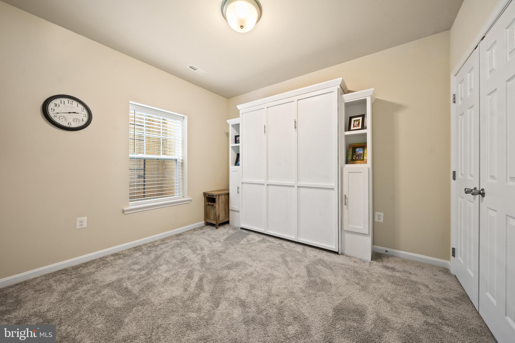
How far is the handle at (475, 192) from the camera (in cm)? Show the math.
Endpoints: (464, 189), (485, 193)
True span ≈ 16.3 cm
Span in pixels = √((485 - 464)² + (193 - 189)²) = 21 px
Focal length ≈ 170 px
Distance from the camera = focal length × true span / span in pixels = 170 × 16.3 / 21 = 132.0 cm
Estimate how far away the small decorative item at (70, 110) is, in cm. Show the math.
Endpoints: (42, 112), (91, 112)
True span ≈ 54.5 cm
Span in pixels = 91 - 42 = 49 px
Distance from the camera = focal length × true span / span in pixels = 170 × 54.5 / 49 = 189.1 cm
